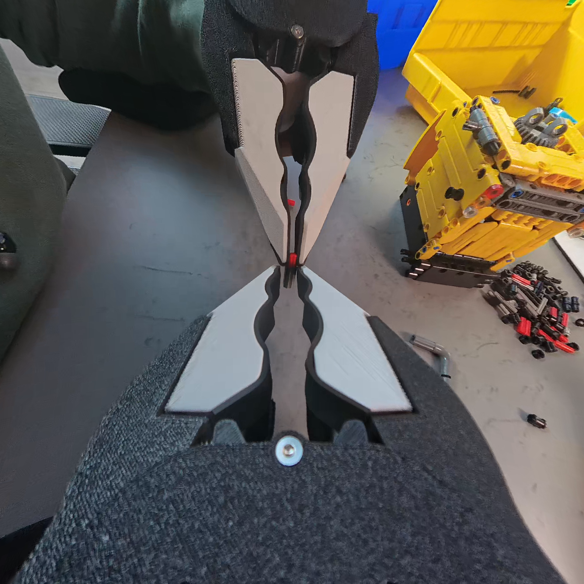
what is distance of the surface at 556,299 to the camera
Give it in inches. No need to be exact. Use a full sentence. The camera is separated from the surface at 556,299 by 9 in.
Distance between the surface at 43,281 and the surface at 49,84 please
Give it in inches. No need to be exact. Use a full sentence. The vector from the surface at 43,281 to the surface at 49,84 has a length of 15 in.
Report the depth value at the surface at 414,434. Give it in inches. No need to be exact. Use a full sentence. From the lens, the surface at 414,434 is about 2 in away.
